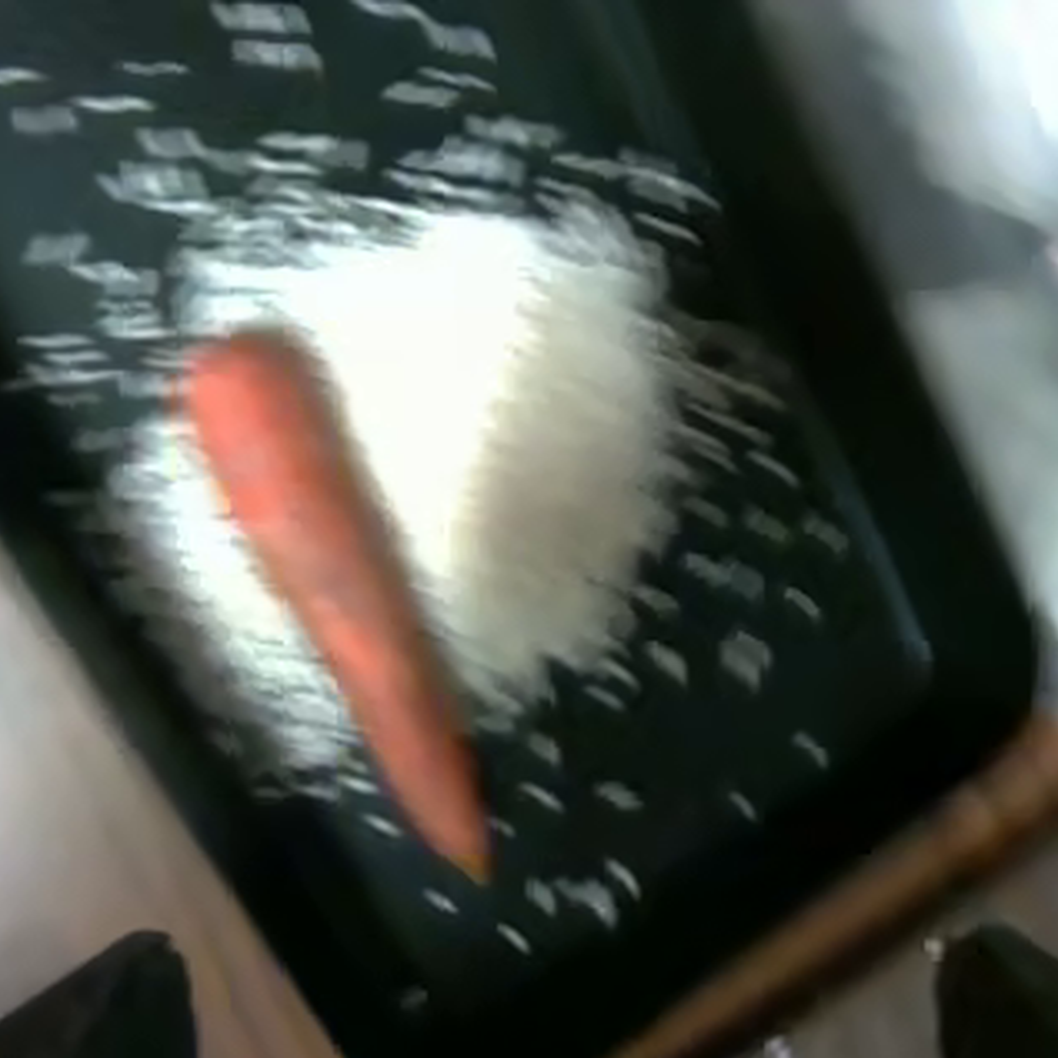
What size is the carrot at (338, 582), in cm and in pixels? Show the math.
Real size ≈ 13.4 cm
Opposite edges: (228, 338), (469, 873)
Size in the image = √((469 - 228)² + (873 - 338)²) = 587 px
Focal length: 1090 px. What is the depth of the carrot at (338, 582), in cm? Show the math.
Depth = focal length · real size / size in the image = 1090 · 13.4 / 587 = 24.9 cm
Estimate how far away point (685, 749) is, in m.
0.28
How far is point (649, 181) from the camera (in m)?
0.26
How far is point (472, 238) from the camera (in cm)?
25.0
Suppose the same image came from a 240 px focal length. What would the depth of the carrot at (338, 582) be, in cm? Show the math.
Depth = focal length · real size / size in the image = 240 · 13.4 / 587 = 5.5 cm
